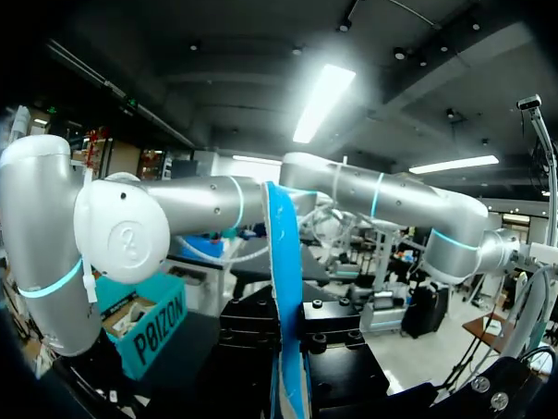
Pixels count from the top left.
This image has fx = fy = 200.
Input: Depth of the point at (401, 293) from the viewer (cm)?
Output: The depth is 183.7 centimeters.
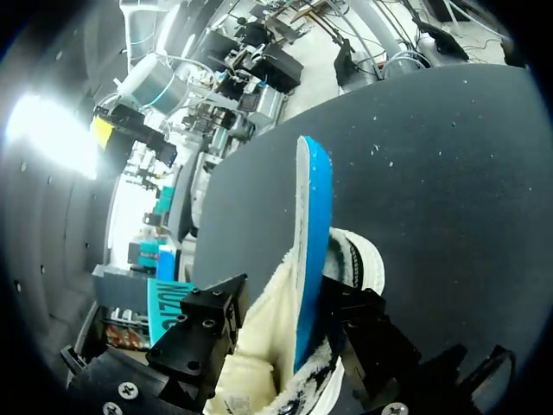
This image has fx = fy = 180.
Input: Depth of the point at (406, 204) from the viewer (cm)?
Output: The depth is 12.4 centimeters.
